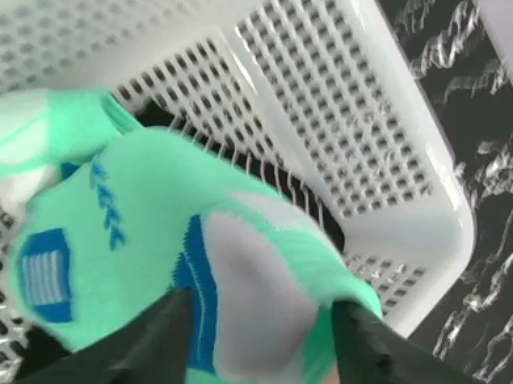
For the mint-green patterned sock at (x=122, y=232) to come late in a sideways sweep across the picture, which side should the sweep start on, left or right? Right
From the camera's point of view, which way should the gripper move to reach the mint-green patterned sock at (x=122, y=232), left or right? Left
